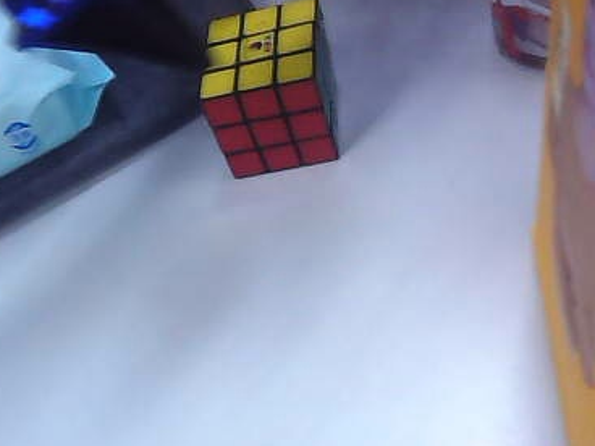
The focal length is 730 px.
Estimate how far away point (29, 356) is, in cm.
39.7
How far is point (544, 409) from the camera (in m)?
0.291
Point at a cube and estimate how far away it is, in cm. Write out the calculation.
Pixel: (269, 86)
Opposite edges: (253, 8), (277, 171)
Apparent span = sqrt((277 - 253)**2 + (171 - 8)**2) = 165 px
True span ~ 8.2 cm
Distance from the camera = focal length * true span / apparent span = 730 * 8.2 / 165 = 36.3 cm
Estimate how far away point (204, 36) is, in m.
0.435
